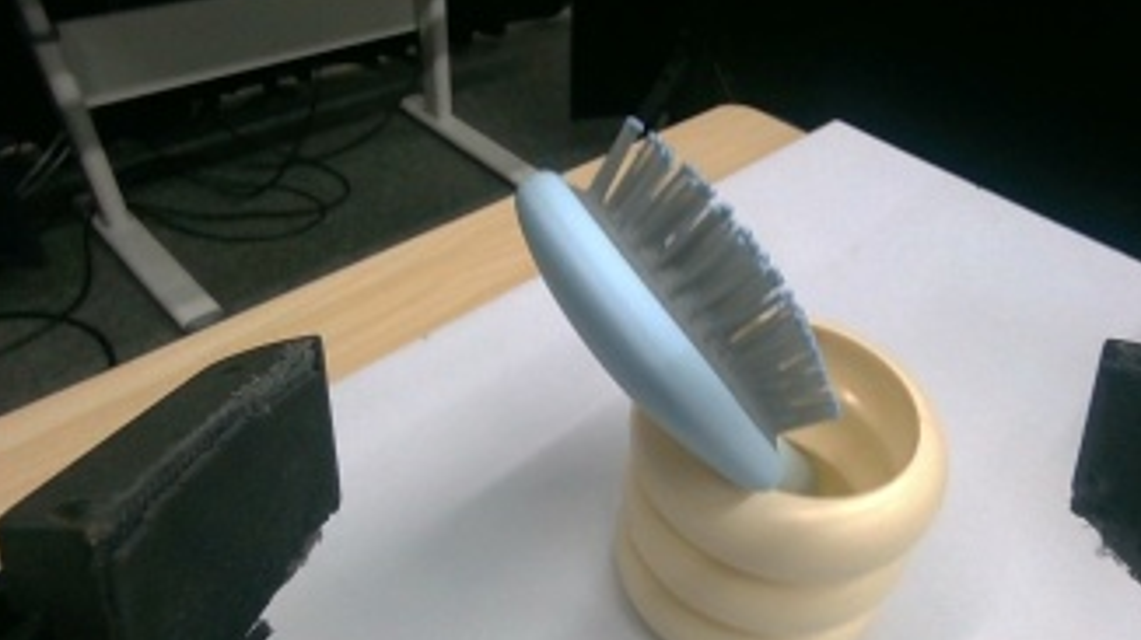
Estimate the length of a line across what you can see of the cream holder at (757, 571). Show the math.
Actual span ≈ 12.4 cm
Edge pixels: (623, 586), (944, 438)
Span in the image = √((944 − 623)² + (586 − 438)²) = 353 px
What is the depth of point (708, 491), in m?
0.218
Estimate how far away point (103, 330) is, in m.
1.287
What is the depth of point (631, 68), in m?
1.651
